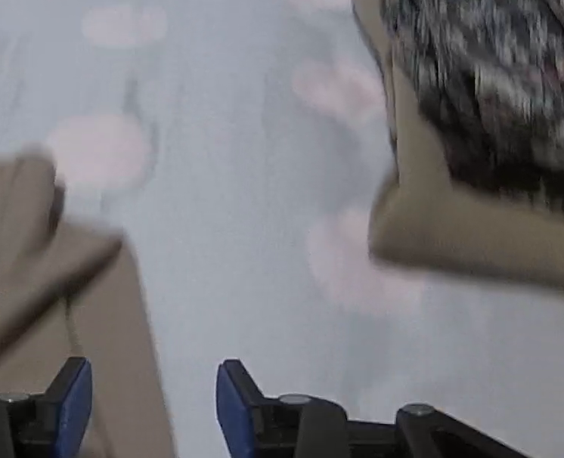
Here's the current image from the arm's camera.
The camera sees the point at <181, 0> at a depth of 0.466 meters.
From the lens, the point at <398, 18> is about 0.349 meters away.
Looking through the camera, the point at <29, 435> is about 0.081 meters away.
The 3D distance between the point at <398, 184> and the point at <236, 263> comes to 0.100 meters.
